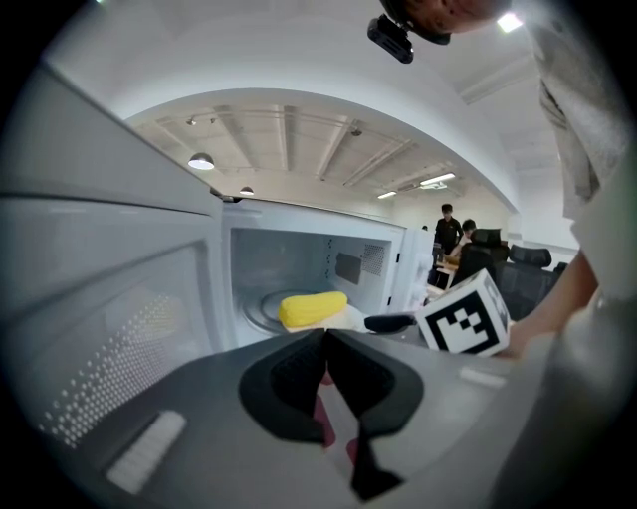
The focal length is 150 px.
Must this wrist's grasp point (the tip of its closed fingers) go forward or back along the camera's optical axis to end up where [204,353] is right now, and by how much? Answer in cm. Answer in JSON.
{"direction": "back", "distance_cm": 2.4}

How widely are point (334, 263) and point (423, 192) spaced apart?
5.639m

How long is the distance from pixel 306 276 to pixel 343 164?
4.512 m

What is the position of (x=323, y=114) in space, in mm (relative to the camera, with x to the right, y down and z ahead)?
(56, -2496, 2101)

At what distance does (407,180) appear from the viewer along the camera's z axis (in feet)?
13.017

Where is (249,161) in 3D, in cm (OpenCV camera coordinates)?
(-213.7, -279.5, 383.0)

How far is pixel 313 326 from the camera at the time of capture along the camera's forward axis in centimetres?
21.9

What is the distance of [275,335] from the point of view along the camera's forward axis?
8.88 inches

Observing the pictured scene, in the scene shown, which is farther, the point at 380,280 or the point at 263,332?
the point at 380,280

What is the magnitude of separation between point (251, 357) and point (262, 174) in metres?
5.404

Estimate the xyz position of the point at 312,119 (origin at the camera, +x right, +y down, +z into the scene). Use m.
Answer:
(-0.166, -2.571, 2.286)

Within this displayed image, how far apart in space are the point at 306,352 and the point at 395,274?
29.0 cm

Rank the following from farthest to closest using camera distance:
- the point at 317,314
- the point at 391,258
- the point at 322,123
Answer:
the point at 322,123
the point at 391,258
the point at 317,314

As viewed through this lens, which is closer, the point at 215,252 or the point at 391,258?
the point at 215,252

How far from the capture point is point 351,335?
0.088 metres

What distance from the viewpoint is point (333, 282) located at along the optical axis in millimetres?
469

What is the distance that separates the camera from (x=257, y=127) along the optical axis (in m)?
2.576

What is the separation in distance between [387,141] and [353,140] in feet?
2.483

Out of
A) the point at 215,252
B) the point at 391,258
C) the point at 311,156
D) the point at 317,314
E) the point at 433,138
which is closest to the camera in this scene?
the point at 215,252

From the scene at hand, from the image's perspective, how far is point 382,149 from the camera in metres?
3.015

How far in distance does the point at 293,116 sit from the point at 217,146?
7.071ft

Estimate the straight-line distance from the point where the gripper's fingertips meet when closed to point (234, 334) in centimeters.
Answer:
12.8

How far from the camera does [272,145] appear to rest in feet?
10.834

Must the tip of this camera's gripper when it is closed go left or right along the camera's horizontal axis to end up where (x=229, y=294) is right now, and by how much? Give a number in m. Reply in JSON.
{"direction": "left", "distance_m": 0.110}

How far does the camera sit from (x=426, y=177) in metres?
3.408

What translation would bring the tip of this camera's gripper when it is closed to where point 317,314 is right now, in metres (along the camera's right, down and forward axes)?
(-0.014, 0.041, 0.116)

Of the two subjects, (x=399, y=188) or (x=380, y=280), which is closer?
(x=380, y=280)
